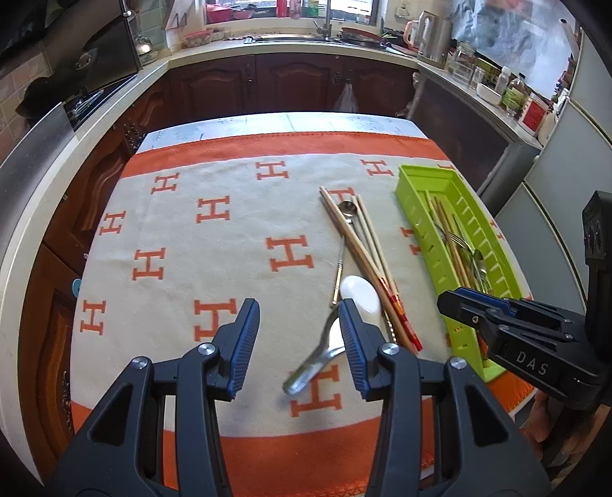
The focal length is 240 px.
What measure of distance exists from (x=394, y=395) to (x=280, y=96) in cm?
102.6

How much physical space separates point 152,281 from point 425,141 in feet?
1.864

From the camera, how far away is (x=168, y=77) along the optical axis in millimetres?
645

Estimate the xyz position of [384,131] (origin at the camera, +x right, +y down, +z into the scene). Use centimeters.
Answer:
(18.4, -23.7, 45.3)

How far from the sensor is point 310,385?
183 millimetres

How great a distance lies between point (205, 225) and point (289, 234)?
10.6cm

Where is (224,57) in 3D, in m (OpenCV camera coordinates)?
(-0.285, -0.688, 0.656)

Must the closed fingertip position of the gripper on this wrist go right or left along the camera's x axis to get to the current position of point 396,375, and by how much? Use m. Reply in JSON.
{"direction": "right", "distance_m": 0.031}

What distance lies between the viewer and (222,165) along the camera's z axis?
346 millimetres

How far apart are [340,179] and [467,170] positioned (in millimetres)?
662

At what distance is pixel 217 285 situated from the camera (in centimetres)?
23.4

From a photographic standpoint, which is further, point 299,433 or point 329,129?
point 329,129

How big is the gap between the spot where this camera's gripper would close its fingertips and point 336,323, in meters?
0.103

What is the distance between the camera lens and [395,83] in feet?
2.769

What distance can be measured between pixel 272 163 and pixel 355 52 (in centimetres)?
78.1

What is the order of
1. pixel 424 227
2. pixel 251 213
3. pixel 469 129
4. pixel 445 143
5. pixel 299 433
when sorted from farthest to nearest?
pixel 445 143 > pixel 469 129 > pixel 251 213 > pixel 424 227 > pixel 299 433

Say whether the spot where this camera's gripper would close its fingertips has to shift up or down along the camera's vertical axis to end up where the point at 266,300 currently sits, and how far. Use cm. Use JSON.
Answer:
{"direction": "down", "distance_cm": 2.6}

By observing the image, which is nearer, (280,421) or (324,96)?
(280,421)

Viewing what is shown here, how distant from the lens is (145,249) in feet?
0.827

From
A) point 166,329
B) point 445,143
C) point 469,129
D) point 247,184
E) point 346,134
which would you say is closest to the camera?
point 166,329

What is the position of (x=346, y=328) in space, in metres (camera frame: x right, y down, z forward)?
(0.020, 0.038, 0.095)

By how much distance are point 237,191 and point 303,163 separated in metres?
0.112

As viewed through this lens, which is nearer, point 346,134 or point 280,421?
point 280,421

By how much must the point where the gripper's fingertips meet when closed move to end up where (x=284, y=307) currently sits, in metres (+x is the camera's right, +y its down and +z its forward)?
(-0.015, 0.032, 0.096)

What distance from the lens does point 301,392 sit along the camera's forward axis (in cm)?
17.8

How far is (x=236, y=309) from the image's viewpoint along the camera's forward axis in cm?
22.2

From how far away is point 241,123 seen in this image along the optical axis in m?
0.436
